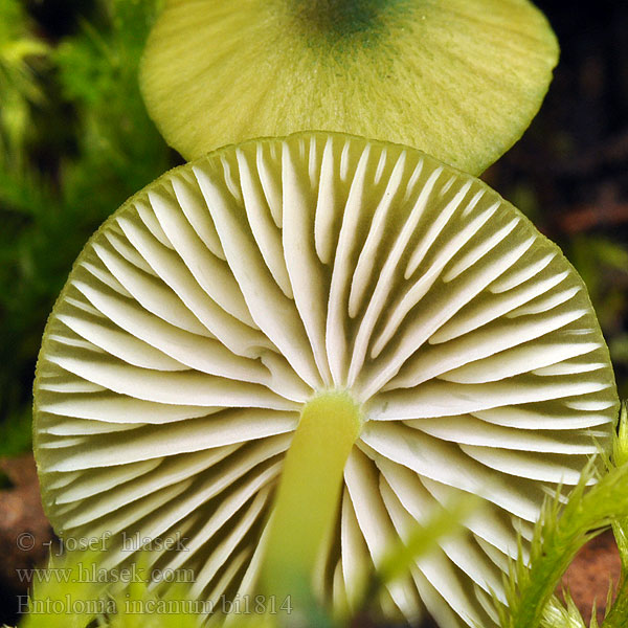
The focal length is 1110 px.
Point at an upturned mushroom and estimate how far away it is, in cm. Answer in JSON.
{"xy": [319, 376], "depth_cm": 4.3}
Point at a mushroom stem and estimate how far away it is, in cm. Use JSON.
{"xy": [310, 494], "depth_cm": 4.0}
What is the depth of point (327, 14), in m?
0.045
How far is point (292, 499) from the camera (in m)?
0.040
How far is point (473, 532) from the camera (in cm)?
4.3
